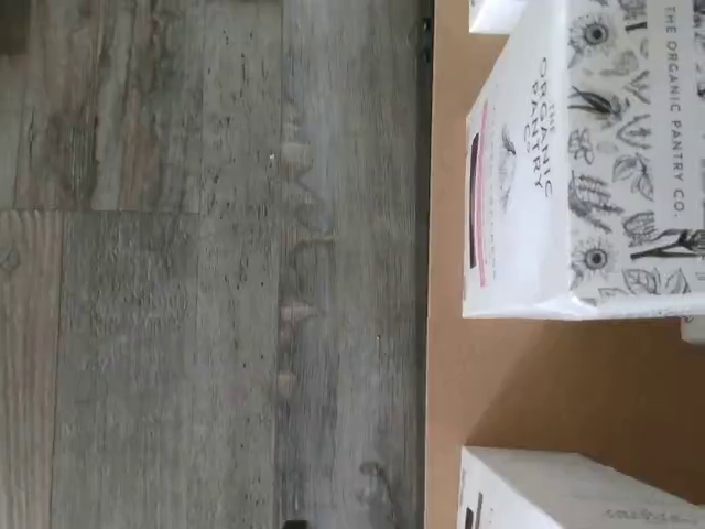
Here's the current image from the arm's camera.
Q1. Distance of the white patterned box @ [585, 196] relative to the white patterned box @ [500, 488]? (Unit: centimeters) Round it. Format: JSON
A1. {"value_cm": 13}

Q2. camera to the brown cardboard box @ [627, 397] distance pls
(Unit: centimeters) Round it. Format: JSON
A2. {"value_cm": 38}

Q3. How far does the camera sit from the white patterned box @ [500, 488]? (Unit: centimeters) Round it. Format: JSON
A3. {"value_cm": 27}

